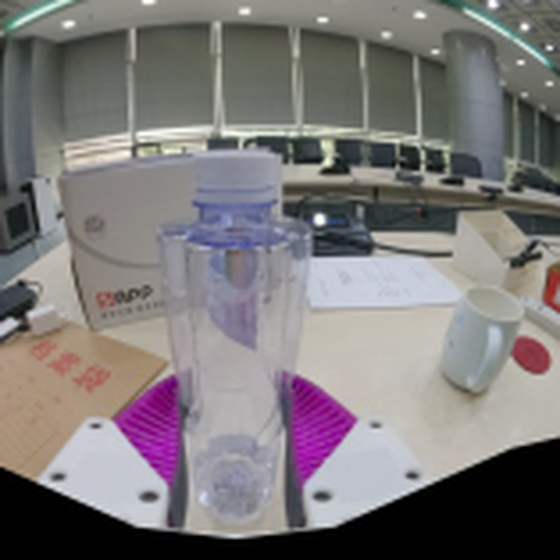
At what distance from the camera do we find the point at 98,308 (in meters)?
0.372

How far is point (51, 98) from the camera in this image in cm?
315.4

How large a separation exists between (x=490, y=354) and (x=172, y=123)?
5.175m

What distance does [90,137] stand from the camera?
398.1 centimetres

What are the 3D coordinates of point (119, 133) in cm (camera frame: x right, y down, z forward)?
(-252.6, -233.8, 411.5)

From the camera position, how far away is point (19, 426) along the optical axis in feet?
0.672

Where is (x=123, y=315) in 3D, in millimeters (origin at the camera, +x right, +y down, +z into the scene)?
(-218, 54, 397)

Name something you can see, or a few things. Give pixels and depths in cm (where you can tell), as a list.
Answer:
- table (408,358): 36.2 cm
- grey-white cup (483,344): 26.0 cm
- clear plastic water bottle (237,340)
- brown cardboard sheet (33,394): 25.1 cm

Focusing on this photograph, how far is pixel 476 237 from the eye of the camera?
536mm

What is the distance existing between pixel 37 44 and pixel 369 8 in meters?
4.865

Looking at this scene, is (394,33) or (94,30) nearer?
(94,30)

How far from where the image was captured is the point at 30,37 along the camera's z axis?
2.163 meters

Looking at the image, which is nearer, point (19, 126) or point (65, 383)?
point (65, 383)

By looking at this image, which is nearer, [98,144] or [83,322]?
[83,322]

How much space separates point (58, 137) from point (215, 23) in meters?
3.206

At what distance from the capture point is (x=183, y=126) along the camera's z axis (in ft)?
14.418

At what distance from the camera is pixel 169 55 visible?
3769mm

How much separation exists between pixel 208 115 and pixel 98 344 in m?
4.977
